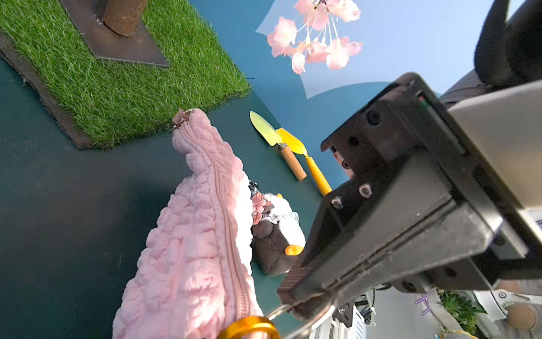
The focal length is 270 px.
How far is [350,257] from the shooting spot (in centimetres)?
11.6

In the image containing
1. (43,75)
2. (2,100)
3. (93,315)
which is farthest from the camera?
(43,75)

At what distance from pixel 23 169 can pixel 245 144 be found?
0.346 metres

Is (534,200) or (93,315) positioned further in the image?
(93,315)

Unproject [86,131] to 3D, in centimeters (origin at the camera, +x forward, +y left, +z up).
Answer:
(25.5, 19.3, 3.7)

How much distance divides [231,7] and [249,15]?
0.047 m

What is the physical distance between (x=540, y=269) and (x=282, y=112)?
0.611 meters

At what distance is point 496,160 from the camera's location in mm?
134

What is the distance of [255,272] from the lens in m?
0.360

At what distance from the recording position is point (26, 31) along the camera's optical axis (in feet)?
0.831

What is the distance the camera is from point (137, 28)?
0.405 metres

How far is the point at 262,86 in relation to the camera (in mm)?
700

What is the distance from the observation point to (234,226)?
190 millimetres

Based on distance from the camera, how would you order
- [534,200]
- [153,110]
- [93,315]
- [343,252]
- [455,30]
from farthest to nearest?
[455,30], [153,110], [93,315], [534,200], [343,252]

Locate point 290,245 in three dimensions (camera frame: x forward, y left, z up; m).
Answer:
(0.357, -0.022, -0.094)

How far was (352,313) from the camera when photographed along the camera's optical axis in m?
0.480

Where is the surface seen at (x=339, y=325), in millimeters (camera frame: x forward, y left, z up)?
(451, -107, -237)

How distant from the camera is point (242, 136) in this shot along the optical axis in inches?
20.02

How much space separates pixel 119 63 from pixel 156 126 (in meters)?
0.095

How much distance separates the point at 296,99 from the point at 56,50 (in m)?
0.518

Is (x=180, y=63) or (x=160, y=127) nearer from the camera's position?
(x=160, y=127)

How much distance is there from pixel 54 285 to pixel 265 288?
249 mm

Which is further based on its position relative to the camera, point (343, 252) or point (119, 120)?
point (119, 120)
